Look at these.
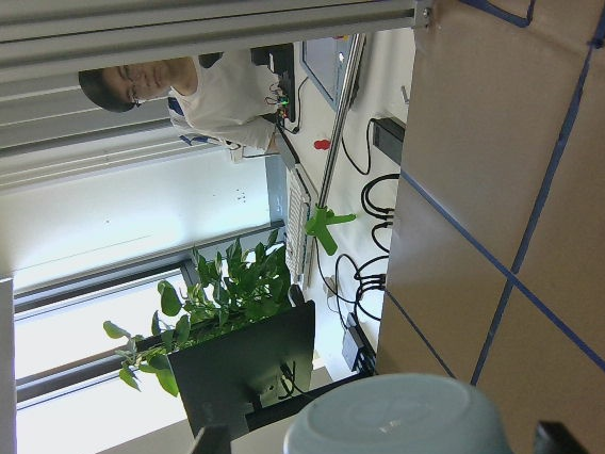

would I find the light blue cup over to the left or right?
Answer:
right
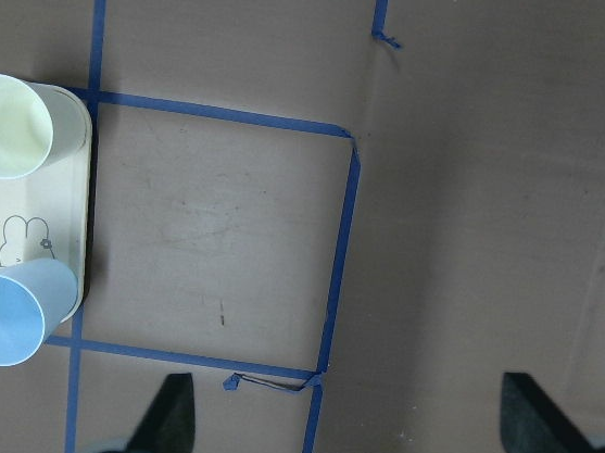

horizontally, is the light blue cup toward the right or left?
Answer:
left
